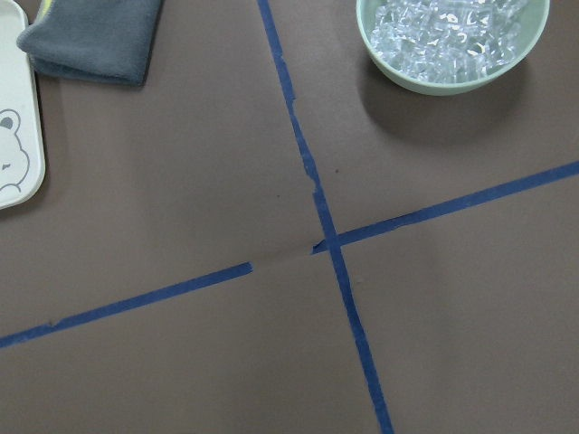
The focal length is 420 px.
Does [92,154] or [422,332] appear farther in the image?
[92,154]

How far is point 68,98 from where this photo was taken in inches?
16.28

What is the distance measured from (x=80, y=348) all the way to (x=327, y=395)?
8.79 inches

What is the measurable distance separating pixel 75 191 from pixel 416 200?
312mm

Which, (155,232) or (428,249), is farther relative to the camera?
(155,232)

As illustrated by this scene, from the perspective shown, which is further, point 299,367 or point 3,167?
point 3,167

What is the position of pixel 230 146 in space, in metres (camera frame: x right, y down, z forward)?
(-0.055, -0.063, 0.378)

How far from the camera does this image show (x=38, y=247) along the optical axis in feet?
1.30

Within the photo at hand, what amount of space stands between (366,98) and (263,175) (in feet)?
0.37

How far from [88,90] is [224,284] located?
0.24 m

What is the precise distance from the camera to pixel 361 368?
33.2 centimetres

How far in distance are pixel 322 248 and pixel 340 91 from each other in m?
0.14

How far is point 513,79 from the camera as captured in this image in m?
0.34

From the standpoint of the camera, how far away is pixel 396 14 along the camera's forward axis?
0.33 meters

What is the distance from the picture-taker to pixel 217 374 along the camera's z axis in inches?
13.80

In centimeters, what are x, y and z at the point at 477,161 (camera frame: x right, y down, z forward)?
(15.2, -4.4, 34.0)

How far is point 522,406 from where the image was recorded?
0.31 metres

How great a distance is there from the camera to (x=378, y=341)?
13.12 inches

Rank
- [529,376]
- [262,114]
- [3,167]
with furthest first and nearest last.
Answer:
[3,167] > [262,114] > [529,376]

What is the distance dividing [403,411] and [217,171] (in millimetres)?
251

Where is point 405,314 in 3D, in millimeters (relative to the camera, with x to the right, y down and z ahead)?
(92, 78, 333)

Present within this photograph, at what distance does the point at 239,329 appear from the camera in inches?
13.90

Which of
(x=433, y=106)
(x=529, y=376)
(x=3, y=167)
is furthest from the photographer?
(x=3, y=167)
